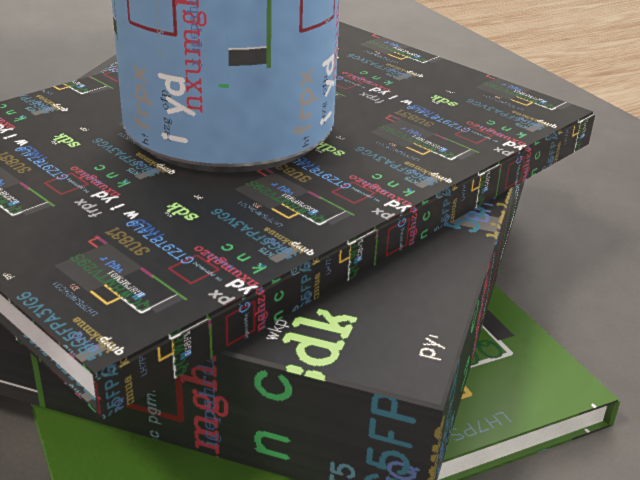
### which one is more distant the point at (415, 68) or the book at (249, 246)
I'd go with the point at (415, 68).

### From where this photo was taken, how far away is the point at (220, 370)? Use inches.
I'd say 8 in.

### So how far away from us is the point at (489, 202) in this picture? Use inches.
11 in.

